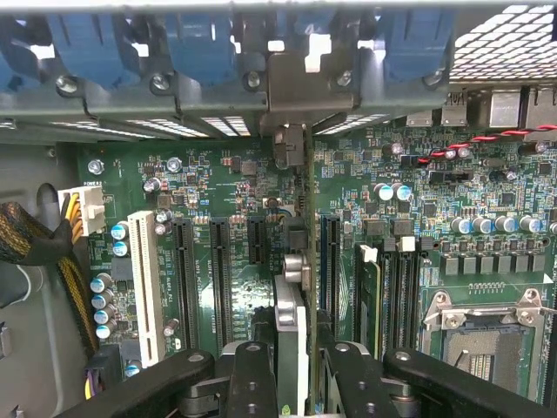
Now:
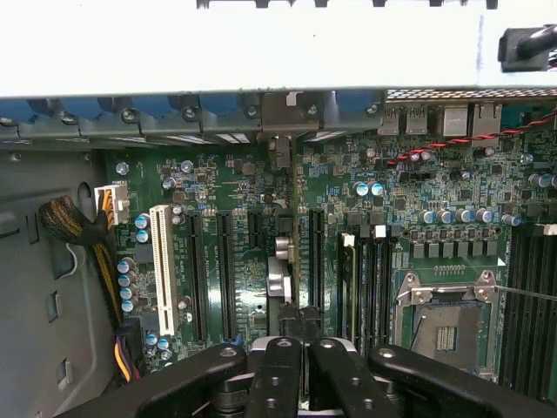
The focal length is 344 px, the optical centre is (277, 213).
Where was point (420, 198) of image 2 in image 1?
[454, 204]
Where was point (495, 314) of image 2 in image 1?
[539, 340]
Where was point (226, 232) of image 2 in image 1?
[222, 243]
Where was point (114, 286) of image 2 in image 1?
[87, 309]
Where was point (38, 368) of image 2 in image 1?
out of view
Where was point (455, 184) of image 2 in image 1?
[496, 186]
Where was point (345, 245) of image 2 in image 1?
[366, 260]
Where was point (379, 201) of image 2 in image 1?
[404, 207]
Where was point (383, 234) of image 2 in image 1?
[411, 247]
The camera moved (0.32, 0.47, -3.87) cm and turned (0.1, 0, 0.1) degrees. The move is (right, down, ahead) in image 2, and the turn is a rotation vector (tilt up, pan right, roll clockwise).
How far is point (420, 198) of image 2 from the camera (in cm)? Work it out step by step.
In image 1: (454, 204)
Lens distortion: small
With the camera's turn undone = (454, 204) rotated by (-0.1, 0, -0.1) degrees = (454, 204)
Parallax in x = 454 - 420 = 34 px
Pixels from centre = 454 - 277 = 177 px
Depth = (focal length * move right - pixels from centre * move ahead) / parallax = (344 * 0.32 - 177 * (-3.87)) / 34 = (110.08 - (-684.99)) / 34 = 795.07 / 34 = 23.4 cm
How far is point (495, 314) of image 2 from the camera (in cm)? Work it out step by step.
In image 1: (539, 340)
Lens distortion: small
With the camera's turn undone = (539, 340) rotated by (-0.1, 0, -0.1) degrees = (539, 340)
Parallax in x = 539 - 495 = 44 px
Pixels from centre = 539 - 277 = 262 px
Depth = (focal length * move right - pixels from centre * move ahead) / parallax = (344 * 0.32 - 262 * (-3.87)) / 44 = (110.08 - (-1013.94)) / 44 = 1124.02 / 44 = 25.5 cm
